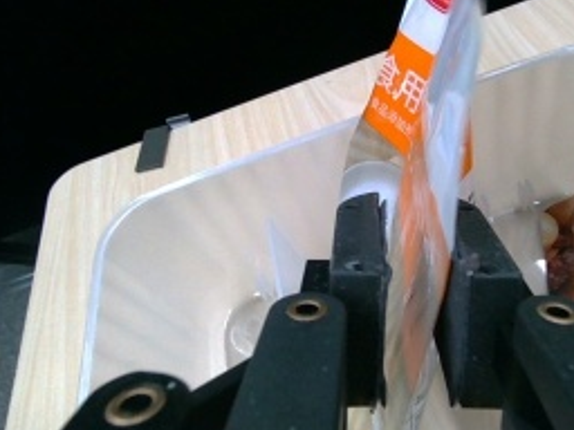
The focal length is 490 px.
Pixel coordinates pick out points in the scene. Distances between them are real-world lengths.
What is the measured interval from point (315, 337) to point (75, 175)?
0.382m

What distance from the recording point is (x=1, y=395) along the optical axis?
112.6cm

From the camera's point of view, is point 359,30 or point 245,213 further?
point 359,30

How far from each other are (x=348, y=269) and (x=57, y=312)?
297 mm

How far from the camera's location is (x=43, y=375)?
0.302m

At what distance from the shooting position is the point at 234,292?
0.274m

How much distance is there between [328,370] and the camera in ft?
0.191

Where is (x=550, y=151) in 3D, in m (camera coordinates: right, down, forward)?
(0.135, -0.033, 0.233)

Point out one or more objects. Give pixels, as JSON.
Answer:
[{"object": "upright orange-and-white bag", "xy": [429, 106]}]

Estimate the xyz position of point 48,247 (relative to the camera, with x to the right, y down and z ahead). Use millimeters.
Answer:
(-164, 22, 366)

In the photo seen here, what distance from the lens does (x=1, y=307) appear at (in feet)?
4.189

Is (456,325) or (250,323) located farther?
(250,323)

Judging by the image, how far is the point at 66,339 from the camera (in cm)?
31.2

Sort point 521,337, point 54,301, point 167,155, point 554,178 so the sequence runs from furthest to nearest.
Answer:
point 167,155
point 54,301
point 554,178
point 521,337

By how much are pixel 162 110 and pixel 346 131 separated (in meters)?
0.798

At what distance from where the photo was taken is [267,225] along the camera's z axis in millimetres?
240

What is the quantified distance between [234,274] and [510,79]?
16.7 cm

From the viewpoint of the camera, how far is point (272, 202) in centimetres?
23.2
